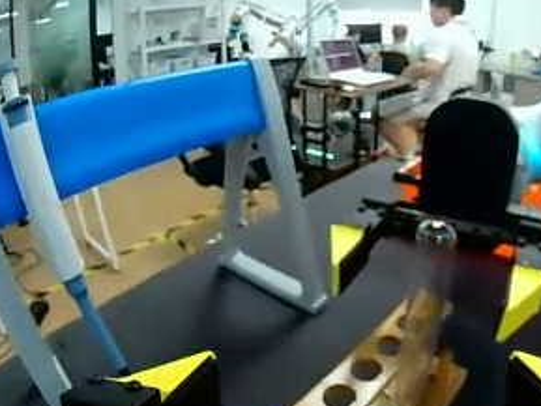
How far away from the viewer does the point at column 197, row 326 sit? Tell me briefly.
About 43 cm.
Find the real distance, not the image one, between the point at column 437, row 12 and the point at column 197, row 326. Tell me briefly.
~253 cm
Based on this photo, what's the distance between the point at column 218, row 51 and the point at column 143, row 210? Tell me briefly.
Best guess: 303 cm.
Say whether the point at column 143, row 210 sits closer to the lens than the point at column 158, row 34 does. Yes or no?
yes
Please report the distance between the lens and the point at column 105, row 55. Tell me briefly.
523 cm or so.
The point at column 66, row 64 from the point at column 158, row 34, distance? Tell me briefly.
Around 170 cm.
Check whether the distance from the camera to the point at column 66, row 64 exceeds 340 cm. Yes or no?
yes
Please report the distance between the lens and the point at column 437, row 12. Tell me briefly.
About 222 cm from the camera.
